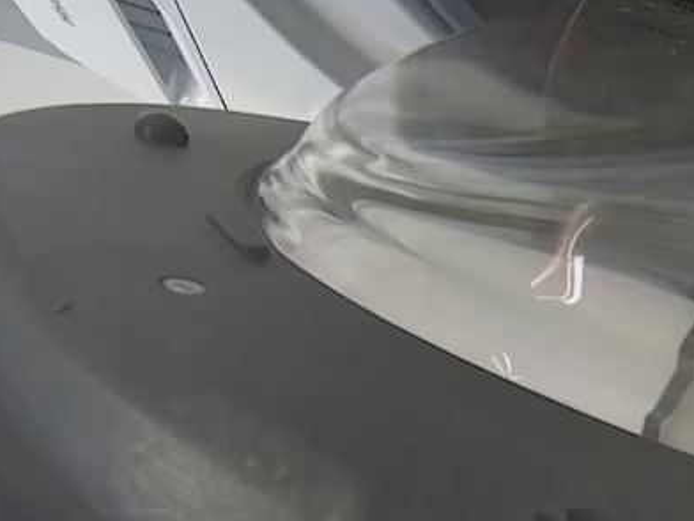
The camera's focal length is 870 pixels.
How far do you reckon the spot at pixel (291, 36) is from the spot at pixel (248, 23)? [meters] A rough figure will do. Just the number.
0.02

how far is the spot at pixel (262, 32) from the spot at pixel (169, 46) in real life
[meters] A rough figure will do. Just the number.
0.07

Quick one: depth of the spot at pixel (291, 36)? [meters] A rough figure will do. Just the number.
0.39

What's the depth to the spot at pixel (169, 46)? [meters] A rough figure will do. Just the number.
0.44

